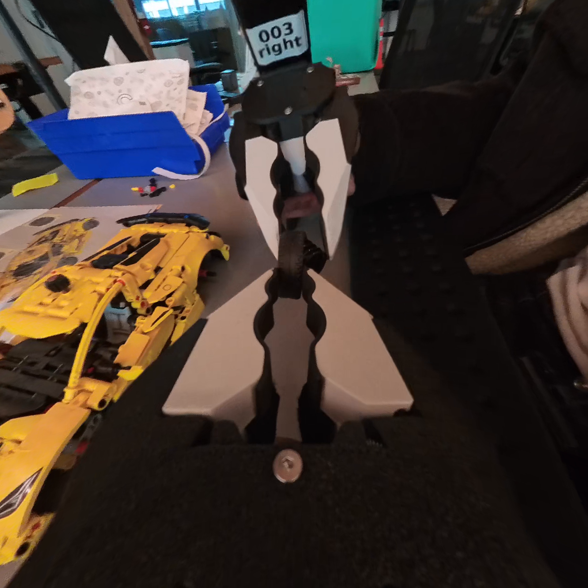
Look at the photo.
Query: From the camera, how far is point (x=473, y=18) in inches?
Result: The depth at point (x=473, y=18) is 30.6in.
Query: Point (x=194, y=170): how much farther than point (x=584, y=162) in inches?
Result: The additional distance from the camera to point (x=194, y=170), beyond point (x=584, y=162), is 10.8in.
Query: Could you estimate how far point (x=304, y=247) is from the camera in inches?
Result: Point (x=304, y=247) appears at a camera distance of 5.7in.
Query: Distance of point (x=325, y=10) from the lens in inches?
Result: In this image, the depth of point (x=325, y=10) is roughly 36.8in.
